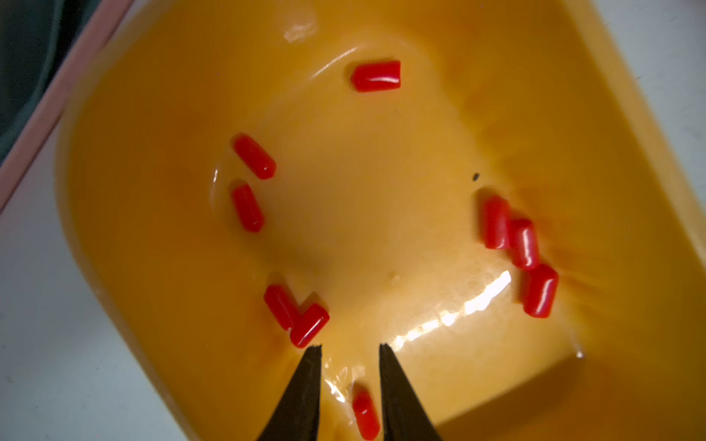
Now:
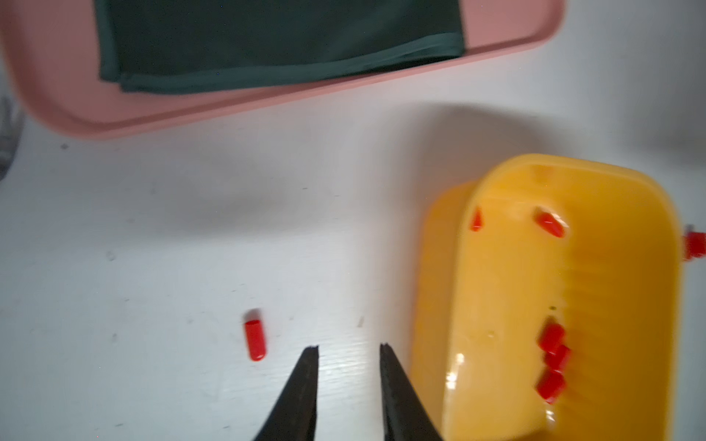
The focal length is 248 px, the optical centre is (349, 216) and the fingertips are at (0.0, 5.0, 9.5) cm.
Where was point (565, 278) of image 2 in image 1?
[466, 122]
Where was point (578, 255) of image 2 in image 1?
[455, 78]
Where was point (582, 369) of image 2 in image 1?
[560, 242]
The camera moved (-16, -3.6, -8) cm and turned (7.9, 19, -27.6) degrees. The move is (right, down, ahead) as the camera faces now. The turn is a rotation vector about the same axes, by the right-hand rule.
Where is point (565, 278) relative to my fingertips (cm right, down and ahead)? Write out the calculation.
Same point in image 1: (466, 122)
Lens distortion: small
Corrected for the turn = (466, 122) rotated by (-7.9, -19, 27.6) degrees = (395, 204)
Parallax in x = 395 - 565 = -170 px
Pixels from centre = 395 - 349 = 46 px
Depth = (focal length * move right - pixels from centre * move ahead) / parallax = (248 * (-16) - 46 * (-8)) / (-170) = (-3968 - (-368)) / (-170) = -3600 / (-170) = 21.2 cm
Right of the camera ~ 18.5 cm
Down from the camera ~ 5.0 cm
From the fingertips = (right, down, depth) - fingertips = (18.5, 5.0, 21.2) - (0.0, 5.0, 9.5) = (18.5, 0.0, 11.7) cm
Would closing now pinch that exact spot? no
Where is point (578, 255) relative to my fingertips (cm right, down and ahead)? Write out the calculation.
Same point in image 1: (455, 78)
Lens distortion: small
Corrected for the turn = (455, 78) rotated by (-7.9, -19, 27.6) degrees = (402, 167)
Parallax in x = 402 - 578 = -176 px
Pixels from centre = 402 - 349 = 53 px
Depth = (focal length * move right - pixels from centre * move ahead) / parallax = (248 * (-16) - 53 * (-8)) / (-176) = (-3968 - (-424)) / (-176) = -3544 / (-176) = 20.1 cm
Right of the camera ~ 18.6 cm
Down from the camera ~ 3.0 cm
From the fingertips = (right, down, depth) - fingertips = (18.6, 3.0, 20.1) - (0.0, 5.0, 9.5) = (18.6, -2.0, 10.6) cm
Would closing now pinch that exact spot? no
